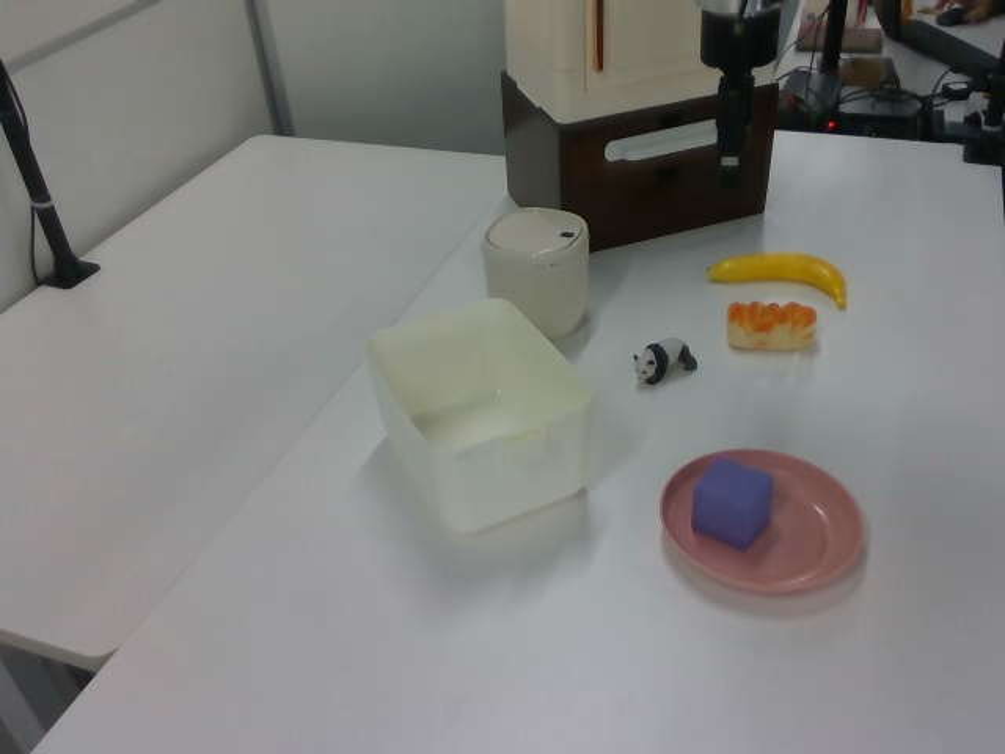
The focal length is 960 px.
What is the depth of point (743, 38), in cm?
91.2
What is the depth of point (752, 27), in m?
0.905
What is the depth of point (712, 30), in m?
0.923
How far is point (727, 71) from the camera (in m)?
0.933
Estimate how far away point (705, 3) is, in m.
0.908
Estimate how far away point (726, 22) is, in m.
0.913
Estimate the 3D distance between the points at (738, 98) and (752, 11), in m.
0.080
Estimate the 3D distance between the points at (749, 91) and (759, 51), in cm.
4.5
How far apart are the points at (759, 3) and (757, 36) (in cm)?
3.3
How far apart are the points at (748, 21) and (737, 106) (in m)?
0.081
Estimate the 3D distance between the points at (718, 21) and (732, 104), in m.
0.082
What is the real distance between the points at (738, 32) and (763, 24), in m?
0.024
